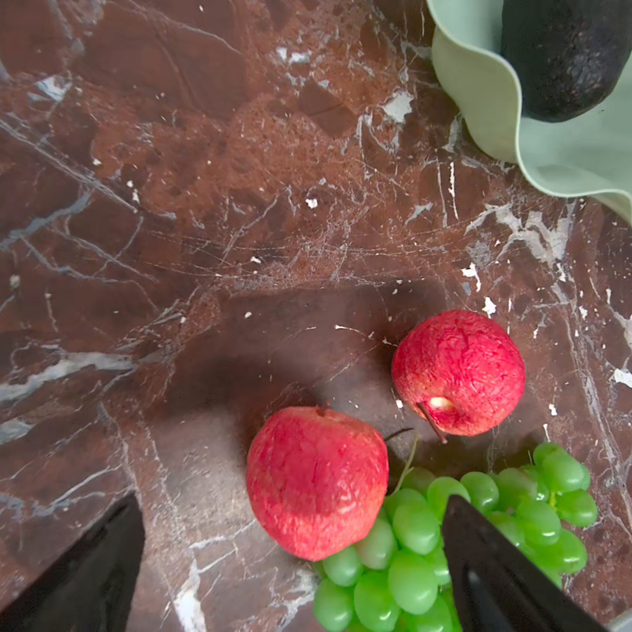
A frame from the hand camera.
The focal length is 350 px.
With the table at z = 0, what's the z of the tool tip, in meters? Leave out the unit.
0.083
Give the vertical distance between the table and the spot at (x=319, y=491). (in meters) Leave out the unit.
0.056
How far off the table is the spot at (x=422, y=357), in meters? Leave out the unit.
0.037
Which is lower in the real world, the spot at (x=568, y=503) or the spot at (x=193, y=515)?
spot at (x=193, y=515)
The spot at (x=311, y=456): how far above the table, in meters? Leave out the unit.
0.051
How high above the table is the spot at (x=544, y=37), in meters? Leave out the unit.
0.039
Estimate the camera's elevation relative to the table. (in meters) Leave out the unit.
0.174
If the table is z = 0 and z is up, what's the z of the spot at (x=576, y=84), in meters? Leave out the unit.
0.044
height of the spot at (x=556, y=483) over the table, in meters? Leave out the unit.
0.036
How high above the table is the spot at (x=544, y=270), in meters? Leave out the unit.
0.000
